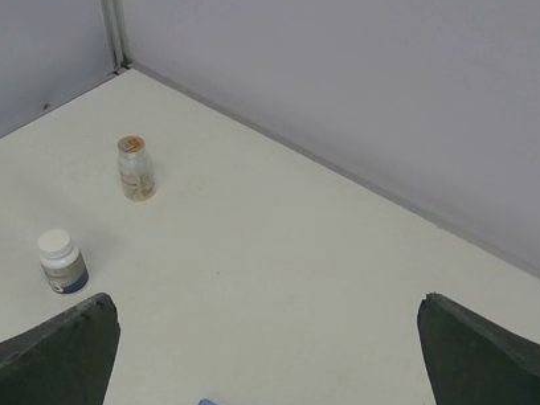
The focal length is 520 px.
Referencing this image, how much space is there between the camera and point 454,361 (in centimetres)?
11.7

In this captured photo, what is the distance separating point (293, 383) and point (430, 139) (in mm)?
414

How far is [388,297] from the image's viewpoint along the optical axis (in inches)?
27.62

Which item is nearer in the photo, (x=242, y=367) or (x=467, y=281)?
(x=242, y=367)

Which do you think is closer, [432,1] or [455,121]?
[432,1]

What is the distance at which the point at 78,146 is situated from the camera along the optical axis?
0.905 metres

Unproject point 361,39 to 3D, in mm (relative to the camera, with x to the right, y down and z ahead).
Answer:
(133, -234, 760)

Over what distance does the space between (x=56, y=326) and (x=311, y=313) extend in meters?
0.584

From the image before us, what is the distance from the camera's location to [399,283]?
718mm

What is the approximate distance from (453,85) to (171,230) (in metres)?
0.450

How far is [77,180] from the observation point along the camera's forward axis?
84.4 centimetres

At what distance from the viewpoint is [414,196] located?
85.1 centimetres

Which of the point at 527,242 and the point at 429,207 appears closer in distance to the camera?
the point at 527,242

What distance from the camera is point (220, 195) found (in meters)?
0.832

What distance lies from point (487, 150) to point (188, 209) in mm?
448

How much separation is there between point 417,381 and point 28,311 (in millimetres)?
503

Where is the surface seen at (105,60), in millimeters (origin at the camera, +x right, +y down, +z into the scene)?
(-353, -303, 1130)

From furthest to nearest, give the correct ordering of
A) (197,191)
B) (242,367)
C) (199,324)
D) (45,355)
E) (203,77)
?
(203,77)
(197,191)
(199,324)
(242,367)
(45,355)

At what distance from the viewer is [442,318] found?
126 millimetres

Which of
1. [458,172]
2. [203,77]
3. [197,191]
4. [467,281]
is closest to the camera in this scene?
[467,281]

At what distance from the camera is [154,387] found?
594 millimetres

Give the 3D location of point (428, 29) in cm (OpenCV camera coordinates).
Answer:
(20.8, -22.6, 69.1)

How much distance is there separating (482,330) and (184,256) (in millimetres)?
652
